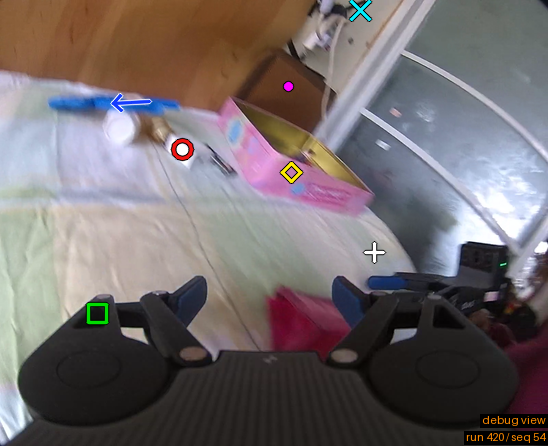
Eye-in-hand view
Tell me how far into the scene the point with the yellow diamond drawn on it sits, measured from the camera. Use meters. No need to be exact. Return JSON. {"result_m": 0.38}
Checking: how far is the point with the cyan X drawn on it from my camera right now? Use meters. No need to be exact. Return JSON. {"result_m": 0.56}
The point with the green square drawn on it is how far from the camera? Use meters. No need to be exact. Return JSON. {"result_m": 0.07}
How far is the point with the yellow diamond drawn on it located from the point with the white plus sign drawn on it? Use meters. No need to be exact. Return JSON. {"result_m": 0.23}
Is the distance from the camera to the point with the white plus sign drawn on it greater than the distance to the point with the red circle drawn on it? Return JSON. {"result": true}
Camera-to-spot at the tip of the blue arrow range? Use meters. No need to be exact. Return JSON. {"result_m": 0.25}
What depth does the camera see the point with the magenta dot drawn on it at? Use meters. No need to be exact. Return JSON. {"result_m": 0.64}
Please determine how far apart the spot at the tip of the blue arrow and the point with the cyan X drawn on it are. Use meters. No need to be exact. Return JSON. {"result_m": 0.77}
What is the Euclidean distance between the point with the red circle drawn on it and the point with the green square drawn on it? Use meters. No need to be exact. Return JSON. {"result_m": 0.28}
